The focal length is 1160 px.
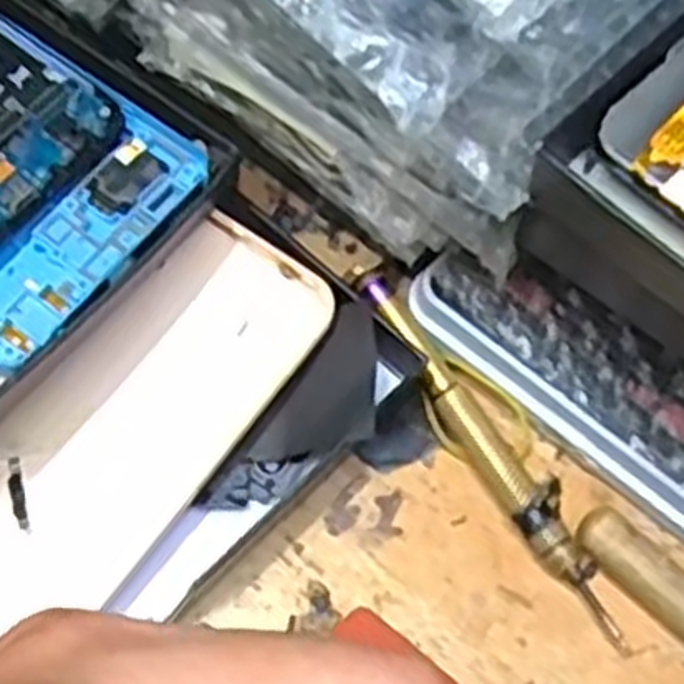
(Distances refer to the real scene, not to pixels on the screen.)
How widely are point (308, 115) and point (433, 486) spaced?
90 mm

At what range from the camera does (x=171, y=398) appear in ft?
0.88

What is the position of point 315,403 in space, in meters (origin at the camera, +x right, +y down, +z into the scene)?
(-0.006, 0.014, 0.271)

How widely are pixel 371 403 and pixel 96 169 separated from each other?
0.08 m

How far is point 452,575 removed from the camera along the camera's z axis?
270mm

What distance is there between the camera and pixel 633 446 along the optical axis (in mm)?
270

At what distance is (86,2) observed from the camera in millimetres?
293

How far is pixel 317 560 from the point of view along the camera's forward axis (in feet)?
0.88

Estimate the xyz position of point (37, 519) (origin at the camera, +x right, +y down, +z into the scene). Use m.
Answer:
(-0.070, 0.040, 0.257)

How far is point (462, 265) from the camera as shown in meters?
0.28

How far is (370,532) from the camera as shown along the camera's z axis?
0.27 meters

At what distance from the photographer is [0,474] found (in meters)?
0.26

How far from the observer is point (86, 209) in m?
0.27

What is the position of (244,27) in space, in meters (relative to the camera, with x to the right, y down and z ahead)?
(-0.021, -0.066, 0.255)
